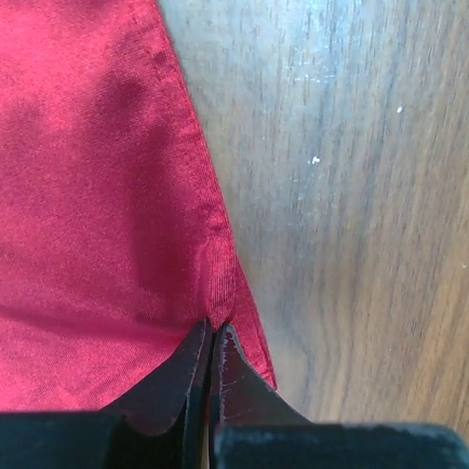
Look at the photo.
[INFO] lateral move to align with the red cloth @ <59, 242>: 5.1 centimetres to the left
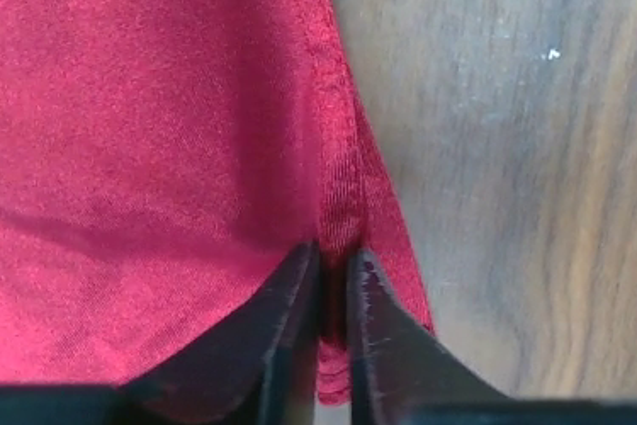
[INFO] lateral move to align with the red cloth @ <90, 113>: 5.1 centimetres to the left
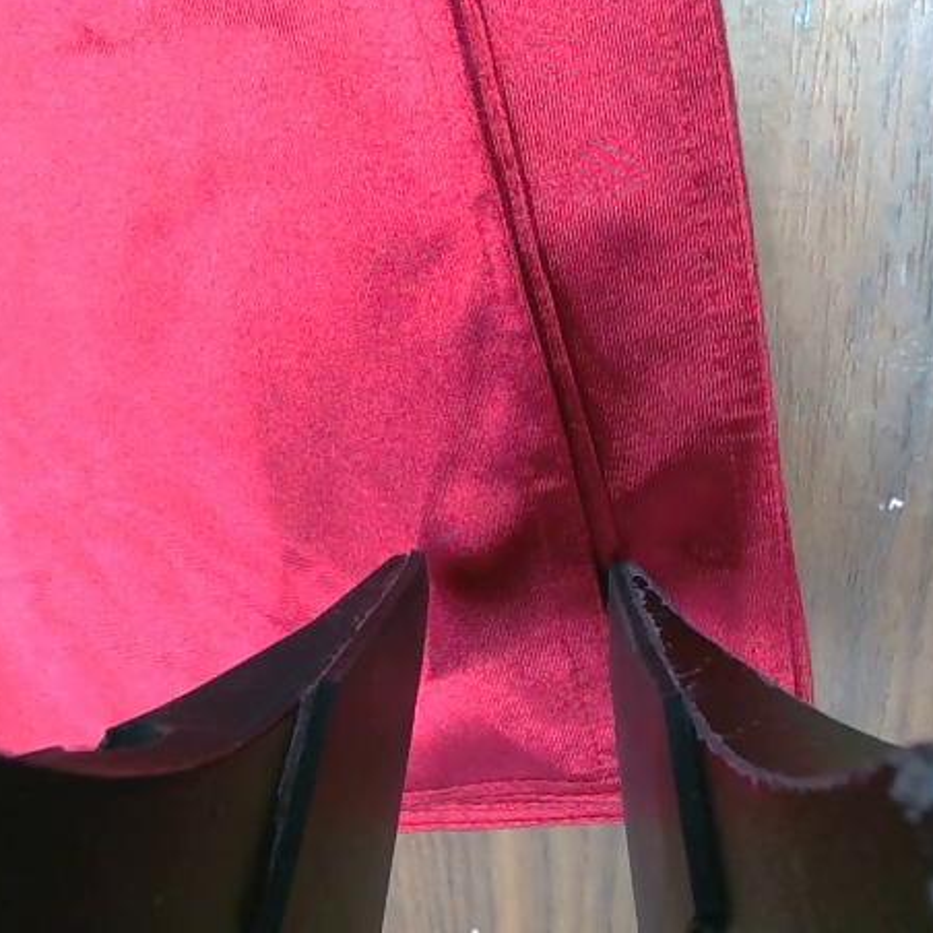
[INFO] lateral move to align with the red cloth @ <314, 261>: 3.6 centimetres to the left
